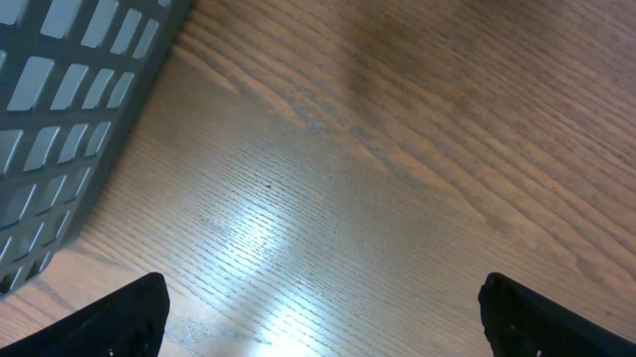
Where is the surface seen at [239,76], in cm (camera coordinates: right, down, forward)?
(-6.1, -8.0, 25.3)

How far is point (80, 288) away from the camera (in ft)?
0.972

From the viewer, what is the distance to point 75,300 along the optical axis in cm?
29.9

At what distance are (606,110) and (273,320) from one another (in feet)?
1.031

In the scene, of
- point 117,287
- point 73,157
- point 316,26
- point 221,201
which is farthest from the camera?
point 117,287

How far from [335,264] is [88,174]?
7.85 inches

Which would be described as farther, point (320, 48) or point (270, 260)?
point (270, 260)

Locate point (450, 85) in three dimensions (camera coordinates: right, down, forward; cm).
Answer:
(10.0, -7.1, 24.2)

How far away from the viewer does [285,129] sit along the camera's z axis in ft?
0.844

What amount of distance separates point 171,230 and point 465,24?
28.6 centimetres

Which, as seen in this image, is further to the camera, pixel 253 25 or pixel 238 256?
pixel 238 256

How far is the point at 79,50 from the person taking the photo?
0.504 feet

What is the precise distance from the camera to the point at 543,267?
26.0 centimetres

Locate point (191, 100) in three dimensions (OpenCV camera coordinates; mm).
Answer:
(-101, -62, 259)

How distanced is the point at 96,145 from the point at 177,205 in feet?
0.261

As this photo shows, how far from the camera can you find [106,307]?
0.071 m

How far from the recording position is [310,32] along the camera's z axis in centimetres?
24.3

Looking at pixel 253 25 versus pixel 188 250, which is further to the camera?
pixel 188 250

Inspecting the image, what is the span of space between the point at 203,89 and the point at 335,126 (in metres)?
0.109

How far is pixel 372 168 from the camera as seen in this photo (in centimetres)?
25.7

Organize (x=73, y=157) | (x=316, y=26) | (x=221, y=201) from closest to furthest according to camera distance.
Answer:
(x=73, y=157), (x=316, y=26), (x=221, y=201)

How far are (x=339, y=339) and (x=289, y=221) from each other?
11.6 cm

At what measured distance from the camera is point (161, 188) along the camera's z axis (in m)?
0.274
